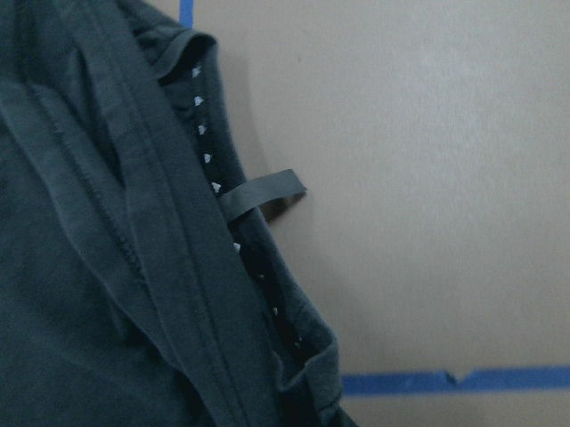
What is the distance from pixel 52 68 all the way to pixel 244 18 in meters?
0.117

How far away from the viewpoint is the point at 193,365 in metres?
0.167

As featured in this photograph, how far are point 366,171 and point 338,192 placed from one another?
0.73 inches

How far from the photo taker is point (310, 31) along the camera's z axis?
252 mm

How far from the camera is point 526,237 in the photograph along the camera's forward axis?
7.67 inches

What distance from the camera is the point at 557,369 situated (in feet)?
0.583

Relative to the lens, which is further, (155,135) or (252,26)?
(252,26)

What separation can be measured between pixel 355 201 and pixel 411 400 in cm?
9.7

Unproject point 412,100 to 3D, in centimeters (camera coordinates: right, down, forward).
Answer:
(6.9, -6.2, 22.6)

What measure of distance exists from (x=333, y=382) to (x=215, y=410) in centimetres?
5.0

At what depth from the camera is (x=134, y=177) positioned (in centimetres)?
19.6

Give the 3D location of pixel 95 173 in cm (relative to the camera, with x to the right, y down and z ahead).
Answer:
(-9.5, -1.9, 20.5)

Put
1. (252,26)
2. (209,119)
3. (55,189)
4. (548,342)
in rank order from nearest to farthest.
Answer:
(548,342), (55,189), (209,119), (252,26)

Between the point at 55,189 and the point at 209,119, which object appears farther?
the point at 209,119

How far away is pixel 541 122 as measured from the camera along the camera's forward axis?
210 mm

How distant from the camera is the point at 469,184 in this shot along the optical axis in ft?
0.677

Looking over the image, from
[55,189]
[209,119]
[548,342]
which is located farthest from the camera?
[209,119]

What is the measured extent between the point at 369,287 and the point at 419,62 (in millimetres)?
131

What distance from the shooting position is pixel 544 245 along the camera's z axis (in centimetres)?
19.3

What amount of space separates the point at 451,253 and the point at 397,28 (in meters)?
0.137

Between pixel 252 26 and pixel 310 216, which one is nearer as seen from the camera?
pixel 310 216

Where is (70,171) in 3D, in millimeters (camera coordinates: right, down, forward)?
(-108, -21, 207)

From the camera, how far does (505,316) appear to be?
187 millimetres
